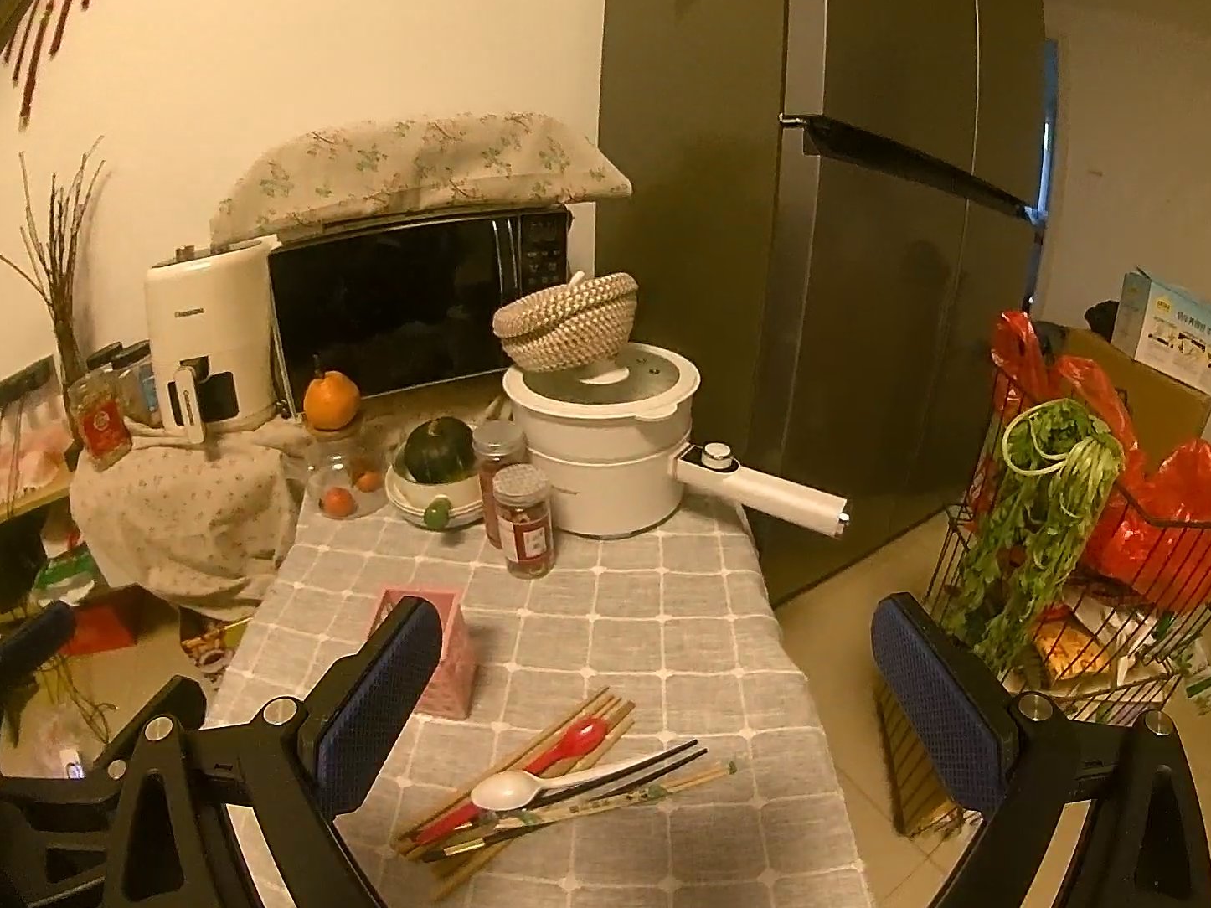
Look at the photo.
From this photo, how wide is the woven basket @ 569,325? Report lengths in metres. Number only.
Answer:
0.090
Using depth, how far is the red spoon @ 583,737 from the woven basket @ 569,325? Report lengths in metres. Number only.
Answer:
0.402
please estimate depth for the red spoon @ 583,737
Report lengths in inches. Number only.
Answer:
14.7
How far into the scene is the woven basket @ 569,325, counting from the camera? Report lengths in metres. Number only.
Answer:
0.532
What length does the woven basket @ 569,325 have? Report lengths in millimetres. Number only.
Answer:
160
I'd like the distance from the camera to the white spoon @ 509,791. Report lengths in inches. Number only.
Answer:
12.4
